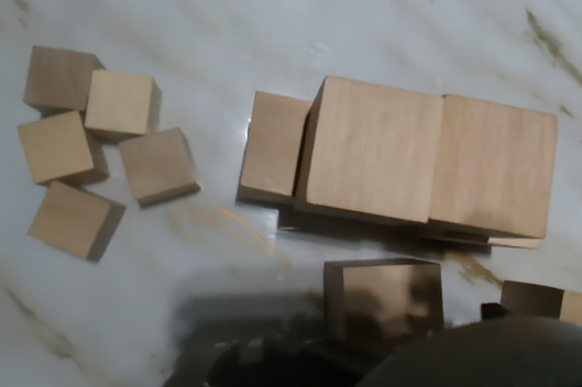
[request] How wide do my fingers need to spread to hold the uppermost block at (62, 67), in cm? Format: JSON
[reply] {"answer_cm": 2.9}
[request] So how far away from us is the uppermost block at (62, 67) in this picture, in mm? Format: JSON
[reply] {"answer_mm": 243}
